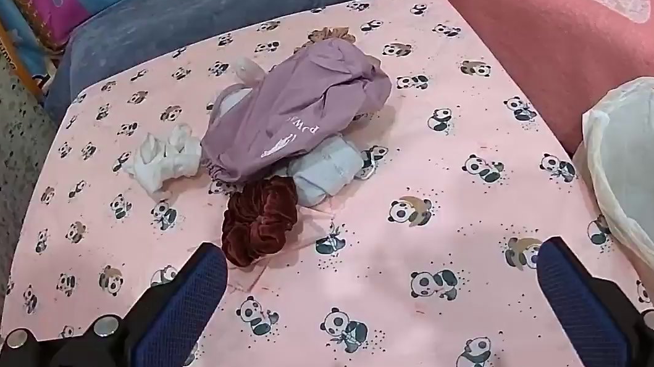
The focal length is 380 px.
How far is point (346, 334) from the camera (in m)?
0.243
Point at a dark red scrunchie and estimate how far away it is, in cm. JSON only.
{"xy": [257, 223], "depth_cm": 27.7}
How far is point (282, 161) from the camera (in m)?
0.300
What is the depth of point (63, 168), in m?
0.394
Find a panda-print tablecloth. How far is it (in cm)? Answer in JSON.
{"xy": [374, 346], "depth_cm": 23.5}
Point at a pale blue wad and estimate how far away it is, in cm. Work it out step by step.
Location: (325, 174)
Edges: (297, 189), (355, 147)
Apparent span = sqrt((355 - 297)^2 + (189 - 147)^2) = 72 px
Real span: about 5.9 cm
Depth = focal length * real span / apparent span = 380 * 5.9 / 72 = 31.1 cm
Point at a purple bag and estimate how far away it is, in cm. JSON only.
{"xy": [294, 106], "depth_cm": 32.5}
